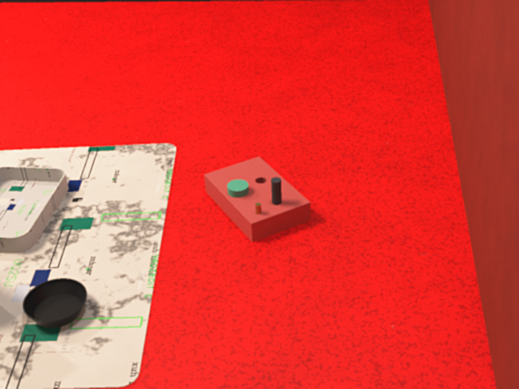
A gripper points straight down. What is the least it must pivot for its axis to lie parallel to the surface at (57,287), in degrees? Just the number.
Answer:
27
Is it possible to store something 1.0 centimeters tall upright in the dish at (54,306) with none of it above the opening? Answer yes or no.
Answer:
yes
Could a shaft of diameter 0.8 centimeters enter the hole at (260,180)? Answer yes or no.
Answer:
yes
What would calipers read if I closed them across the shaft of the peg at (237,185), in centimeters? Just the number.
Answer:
2.6
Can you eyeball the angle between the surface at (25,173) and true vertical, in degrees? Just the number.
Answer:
0
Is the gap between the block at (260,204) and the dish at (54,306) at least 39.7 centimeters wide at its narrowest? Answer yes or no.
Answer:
no
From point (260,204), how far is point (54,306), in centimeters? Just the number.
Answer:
25.6
